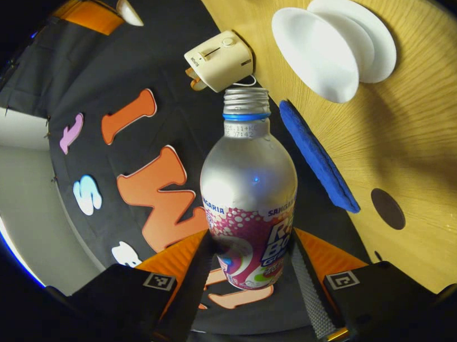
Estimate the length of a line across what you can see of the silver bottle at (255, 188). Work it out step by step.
Physical span ~ 5.0 cm
Endpoints: (201, 188), (296, 188)
Span in pixels = 296 - 201 = 95 px
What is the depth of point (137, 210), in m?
0.567
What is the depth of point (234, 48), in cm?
36.9
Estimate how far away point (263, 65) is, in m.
0.396
